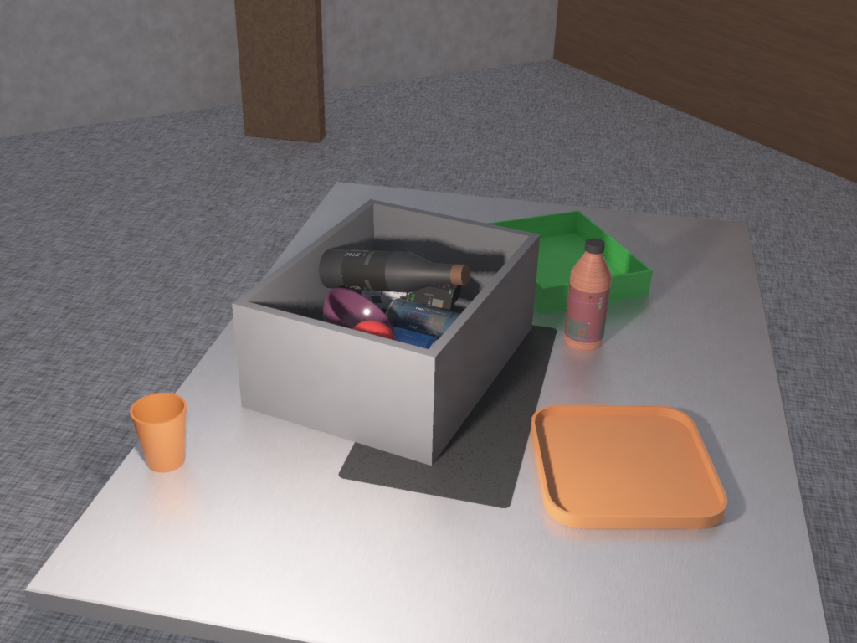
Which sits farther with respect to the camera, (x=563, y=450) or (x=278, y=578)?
(x=563, y=450)

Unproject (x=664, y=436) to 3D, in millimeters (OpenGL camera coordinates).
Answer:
(328, -160, -1333)

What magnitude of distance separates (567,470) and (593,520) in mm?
108

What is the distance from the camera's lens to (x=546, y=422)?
1.35 metres

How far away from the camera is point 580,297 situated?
1.49 metres

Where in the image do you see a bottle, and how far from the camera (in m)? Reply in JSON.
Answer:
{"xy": [386, 271], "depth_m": 1.400}

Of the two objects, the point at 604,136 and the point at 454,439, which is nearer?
the point at 454,439

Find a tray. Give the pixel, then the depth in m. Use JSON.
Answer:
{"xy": [625, 468], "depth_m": 1.271}

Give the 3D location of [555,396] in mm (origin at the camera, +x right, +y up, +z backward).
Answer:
(188, -111, -1418)

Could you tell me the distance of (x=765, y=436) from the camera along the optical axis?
1345mm

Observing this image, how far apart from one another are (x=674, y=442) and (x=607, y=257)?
22.01 inches

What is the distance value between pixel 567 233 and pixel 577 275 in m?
0.43

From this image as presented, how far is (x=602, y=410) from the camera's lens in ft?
4.49

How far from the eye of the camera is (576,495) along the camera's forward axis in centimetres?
122.2

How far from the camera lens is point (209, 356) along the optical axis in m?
1.49

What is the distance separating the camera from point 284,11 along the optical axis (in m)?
3.98

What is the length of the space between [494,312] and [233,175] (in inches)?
108.02

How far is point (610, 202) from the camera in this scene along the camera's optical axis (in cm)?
375.2
